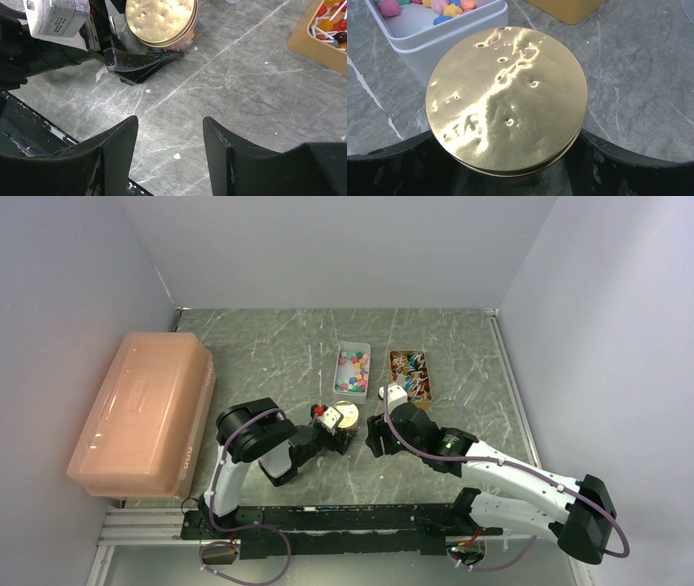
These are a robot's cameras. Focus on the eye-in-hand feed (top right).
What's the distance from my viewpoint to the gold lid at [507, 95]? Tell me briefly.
The depth of the gold lid at [507, 95] is 8.7 centimetres.
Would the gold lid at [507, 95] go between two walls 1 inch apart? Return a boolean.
false
